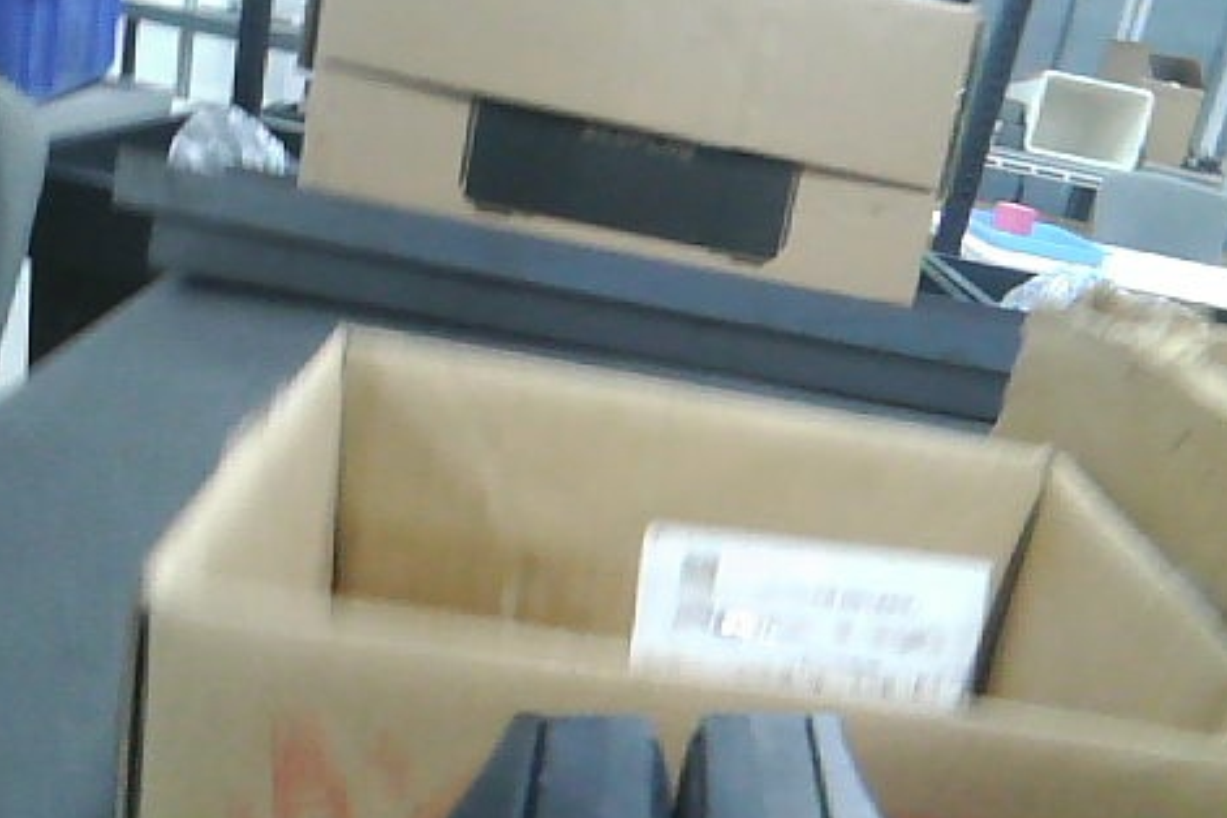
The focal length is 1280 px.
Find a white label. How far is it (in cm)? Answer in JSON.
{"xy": [811, 618], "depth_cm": 34.4}
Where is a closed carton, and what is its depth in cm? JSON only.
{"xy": [626, 100], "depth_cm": 94.1}
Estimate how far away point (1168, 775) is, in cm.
22.4
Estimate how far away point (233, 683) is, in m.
0.214
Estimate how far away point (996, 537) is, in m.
0.368
